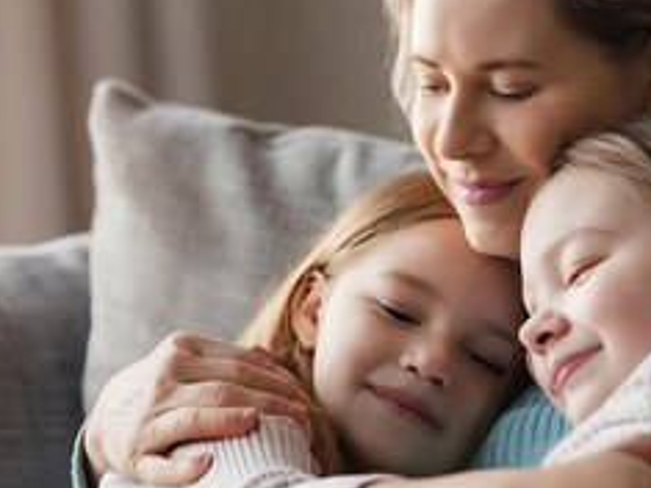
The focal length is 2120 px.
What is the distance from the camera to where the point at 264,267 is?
1.92 metres

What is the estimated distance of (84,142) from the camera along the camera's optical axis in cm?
293

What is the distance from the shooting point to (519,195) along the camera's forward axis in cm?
158

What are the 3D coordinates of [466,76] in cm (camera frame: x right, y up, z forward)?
(11, 12, 158)

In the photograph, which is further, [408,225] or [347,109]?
[347,109]

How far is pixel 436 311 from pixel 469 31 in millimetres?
211

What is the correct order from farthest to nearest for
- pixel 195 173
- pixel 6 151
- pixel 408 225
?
pixel 6 151 → pixel 195 173 → pixel 408 225

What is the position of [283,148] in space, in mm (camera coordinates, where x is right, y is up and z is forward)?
(-40, 91, 2020)

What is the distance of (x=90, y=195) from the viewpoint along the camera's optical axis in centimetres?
294

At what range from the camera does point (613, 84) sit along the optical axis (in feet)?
5.20

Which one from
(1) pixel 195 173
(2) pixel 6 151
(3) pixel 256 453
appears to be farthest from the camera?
(2) pixel 6 151

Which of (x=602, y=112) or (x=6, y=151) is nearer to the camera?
(x=602, y=112)

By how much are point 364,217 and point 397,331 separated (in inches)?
6.1

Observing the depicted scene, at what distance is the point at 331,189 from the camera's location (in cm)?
195

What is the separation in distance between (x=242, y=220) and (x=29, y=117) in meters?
0.92

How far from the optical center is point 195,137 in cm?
204

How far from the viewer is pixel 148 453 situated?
1.52m

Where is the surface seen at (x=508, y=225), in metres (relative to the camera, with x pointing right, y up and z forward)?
(0.14, 0.01, 1.58)

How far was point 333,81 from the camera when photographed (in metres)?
2.99

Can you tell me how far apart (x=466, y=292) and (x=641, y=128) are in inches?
7.8

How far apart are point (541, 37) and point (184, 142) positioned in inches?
21.9

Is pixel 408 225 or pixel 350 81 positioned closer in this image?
pixel 408 225

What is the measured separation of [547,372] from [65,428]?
66cm
